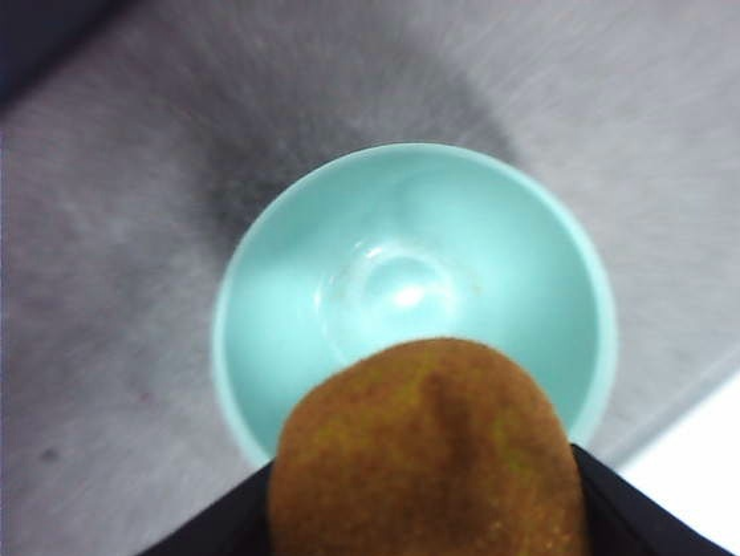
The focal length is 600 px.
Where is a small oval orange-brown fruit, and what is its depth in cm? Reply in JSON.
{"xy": [426, 500], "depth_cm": 8.8}
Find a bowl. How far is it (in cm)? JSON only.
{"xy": [402, 242], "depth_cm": 22.8}
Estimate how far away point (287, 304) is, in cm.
21.4
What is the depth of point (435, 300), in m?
0.237
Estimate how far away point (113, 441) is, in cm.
23.6
